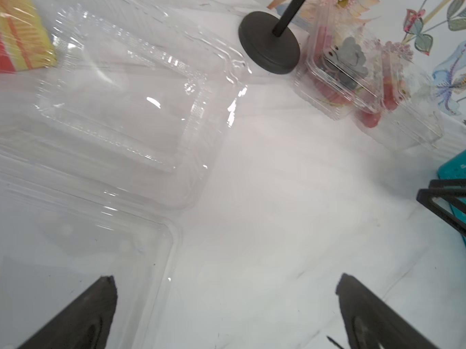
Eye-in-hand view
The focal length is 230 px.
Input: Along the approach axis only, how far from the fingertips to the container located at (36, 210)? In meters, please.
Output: 0.08 m.
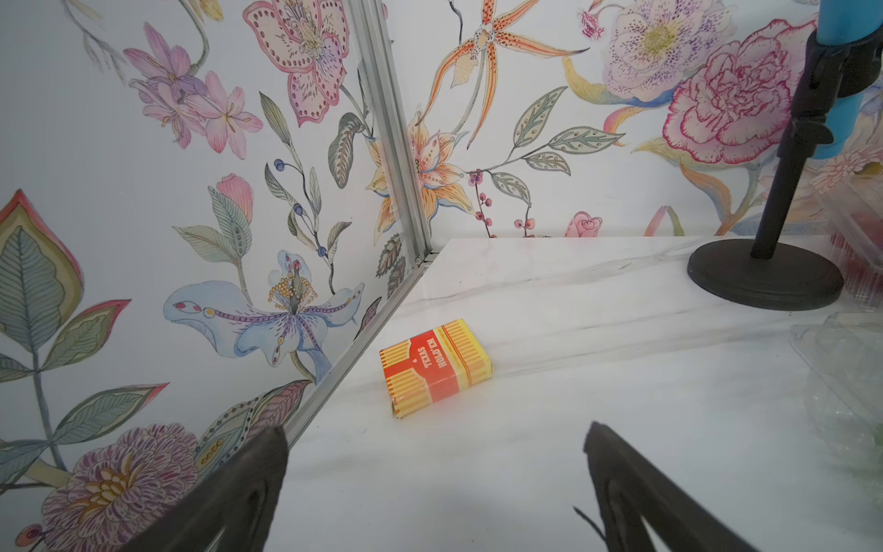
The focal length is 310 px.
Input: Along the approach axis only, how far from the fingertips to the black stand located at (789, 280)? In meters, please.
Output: 0.18 m.
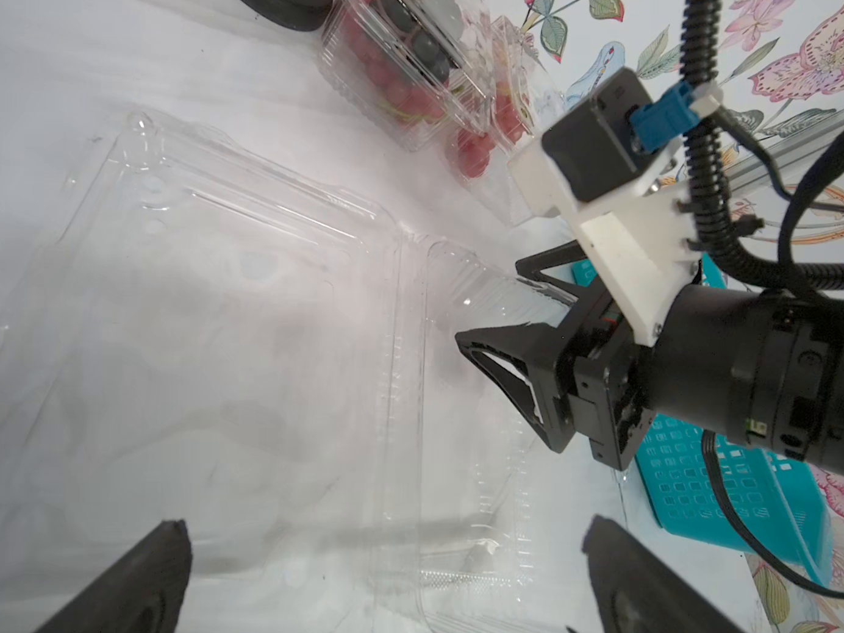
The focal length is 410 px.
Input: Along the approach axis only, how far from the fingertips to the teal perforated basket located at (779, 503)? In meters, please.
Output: 0.15 m.
